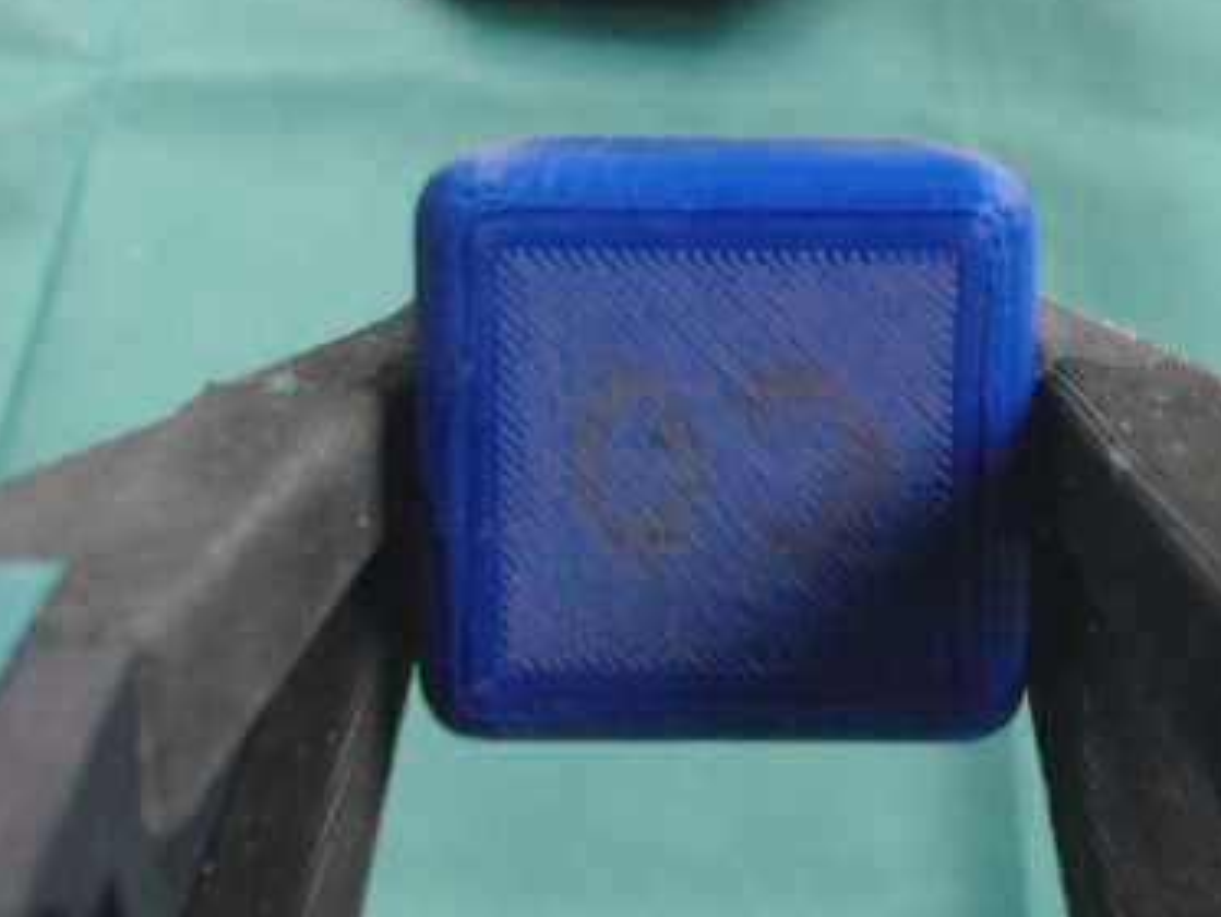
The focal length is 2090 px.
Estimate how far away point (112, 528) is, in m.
0.11
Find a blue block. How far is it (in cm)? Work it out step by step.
Pixel: (728, 381)
Edge pixels: (423, 438), (1016, 438)
Size in the image = 1016 - 423 = 593 px
True size ≈ 4.1 cm
Depth = focal length × true size / size in the image = 2090 × 4.1 / 593 = 14.5 cm
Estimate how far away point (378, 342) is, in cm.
15.2
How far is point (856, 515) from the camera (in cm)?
14.2
